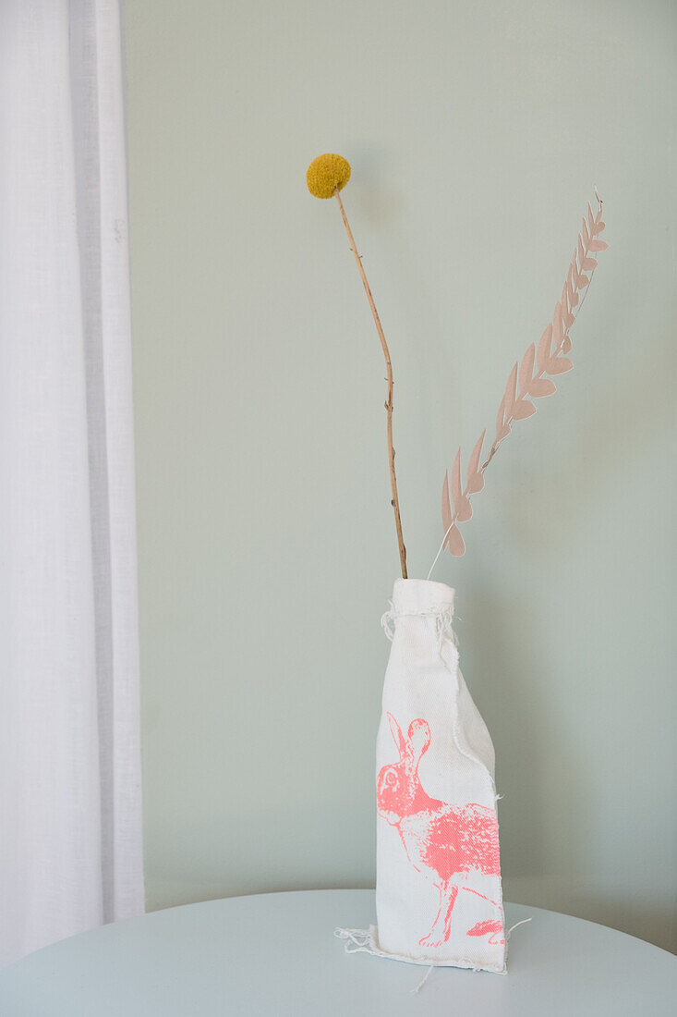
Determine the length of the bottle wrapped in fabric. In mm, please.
236
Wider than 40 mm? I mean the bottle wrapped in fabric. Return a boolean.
true
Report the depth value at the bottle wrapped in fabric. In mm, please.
781
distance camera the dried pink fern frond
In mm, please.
795
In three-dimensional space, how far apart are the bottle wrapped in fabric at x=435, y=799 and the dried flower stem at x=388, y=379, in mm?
277
